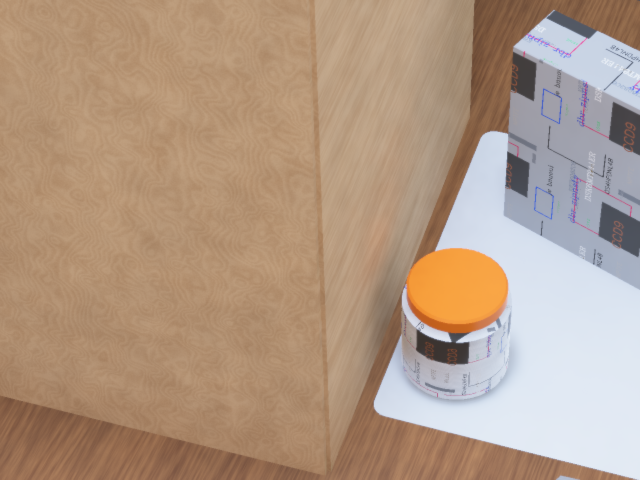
How far is the spot at pixel 149,316 from the jar @ 456,323, in m? Leave out the unit. Answer: 0.24
I want to know how far the spot at pixel 223,129 is from the camera. (Unit: m) Leave out the unit. Answer: 1.37
How far is the jar @ 456,323 from where the picture was taken, in m? Leave out the unit. Answer: 1.60
From the camera, how far is the spot at pixel 551,171, in m? Leave out the unit. Answer: 1.73
What distance is there between the spot at pixel 551,171 and the spot at pixel 92,323, in m? Leave out the unit. Answer: 0.42
Need to know how much deeper the spot at pixel 92,323 is than the spot at pixel 236,111. (Unit: m) Leave out the unit. Answer: 0.22
what is distance between the spot at pixel 76,391 and the spot at pixel 223,129
(Unit: m) Leave out the unit. Answer: 0.36
How far from the camera would you say the spot at pixel 149,316 is, in m? Leave out the unit. Answer: 1.55
